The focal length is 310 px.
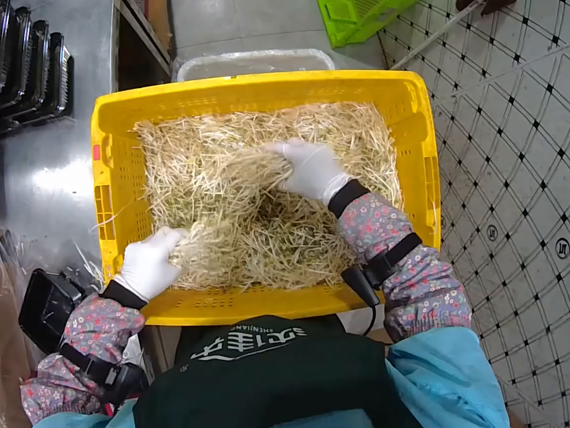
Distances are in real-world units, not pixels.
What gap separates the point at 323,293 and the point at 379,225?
212 mm

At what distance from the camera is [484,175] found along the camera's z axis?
913 millimetres

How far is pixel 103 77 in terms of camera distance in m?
0.480

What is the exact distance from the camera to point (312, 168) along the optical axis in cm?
45.9

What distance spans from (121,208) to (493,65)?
3.442 ft

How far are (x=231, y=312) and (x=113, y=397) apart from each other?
24.2 cm

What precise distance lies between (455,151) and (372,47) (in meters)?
0.692

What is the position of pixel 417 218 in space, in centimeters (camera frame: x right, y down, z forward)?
(24.8, 1.4, 53.5)

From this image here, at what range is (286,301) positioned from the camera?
53.4 cm

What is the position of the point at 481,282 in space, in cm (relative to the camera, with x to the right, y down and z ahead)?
(78.4, 28.5, 100.6)

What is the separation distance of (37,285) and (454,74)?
141.9 cm

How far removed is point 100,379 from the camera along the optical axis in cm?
31.9

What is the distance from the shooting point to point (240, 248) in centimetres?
61.4

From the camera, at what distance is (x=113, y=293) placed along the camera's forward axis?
15.10 inches

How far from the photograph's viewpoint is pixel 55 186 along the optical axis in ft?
1.604

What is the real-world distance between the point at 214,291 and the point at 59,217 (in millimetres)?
355

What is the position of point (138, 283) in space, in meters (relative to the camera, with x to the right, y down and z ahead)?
(-0.204, 0.105, 0.396)

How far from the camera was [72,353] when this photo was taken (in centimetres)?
30.8
